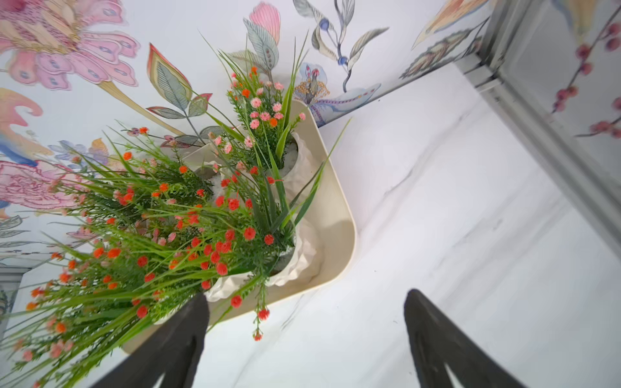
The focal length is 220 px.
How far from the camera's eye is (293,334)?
288 mm

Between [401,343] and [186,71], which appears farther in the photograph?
[186,71]

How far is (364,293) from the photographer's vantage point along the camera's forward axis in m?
0.272

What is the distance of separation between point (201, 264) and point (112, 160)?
28.2cm

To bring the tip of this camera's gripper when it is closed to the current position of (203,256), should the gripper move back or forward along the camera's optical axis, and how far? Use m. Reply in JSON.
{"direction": "forward", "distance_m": 0.111}

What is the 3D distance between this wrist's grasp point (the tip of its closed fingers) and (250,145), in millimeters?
164

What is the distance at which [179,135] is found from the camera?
0.345 metres

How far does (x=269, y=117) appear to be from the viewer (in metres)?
0.220

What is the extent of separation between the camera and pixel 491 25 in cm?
31.3

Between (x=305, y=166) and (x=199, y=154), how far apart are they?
0.653 ft

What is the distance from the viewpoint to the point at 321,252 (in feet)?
1.005

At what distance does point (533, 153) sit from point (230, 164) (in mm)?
351

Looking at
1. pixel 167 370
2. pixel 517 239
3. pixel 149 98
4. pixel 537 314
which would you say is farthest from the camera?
pixel 149 98

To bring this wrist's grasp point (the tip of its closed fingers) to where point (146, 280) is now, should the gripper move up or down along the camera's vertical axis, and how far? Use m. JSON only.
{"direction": "down", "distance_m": 0.033}

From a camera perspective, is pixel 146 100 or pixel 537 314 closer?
pixel 537 314

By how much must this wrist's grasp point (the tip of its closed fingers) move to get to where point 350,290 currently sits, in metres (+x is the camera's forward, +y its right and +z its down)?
(0.185, 0.060, 0.075)

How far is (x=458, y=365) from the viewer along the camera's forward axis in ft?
0.199

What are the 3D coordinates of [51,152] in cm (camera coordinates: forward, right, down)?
(31.5, -36.7, -4.5)

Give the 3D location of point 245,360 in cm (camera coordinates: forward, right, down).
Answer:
(30.0, -8.0, 22.5)

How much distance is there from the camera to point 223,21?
0.234m

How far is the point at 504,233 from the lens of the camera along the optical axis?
24.1cm

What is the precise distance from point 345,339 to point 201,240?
20.3cm

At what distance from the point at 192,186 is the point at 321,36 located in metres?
0.235

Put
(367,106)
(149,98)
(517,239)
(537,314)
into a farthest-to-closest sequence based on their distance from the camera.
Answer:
(367,106)
(149,98)
(517,239)
(537,314)

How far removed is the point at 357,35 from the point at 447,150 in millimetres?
185

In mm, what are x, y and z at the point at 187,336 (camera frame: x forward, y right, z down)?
(88, -47, 57)

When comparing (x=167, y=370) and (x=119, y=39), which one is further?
(x=119, y=39)
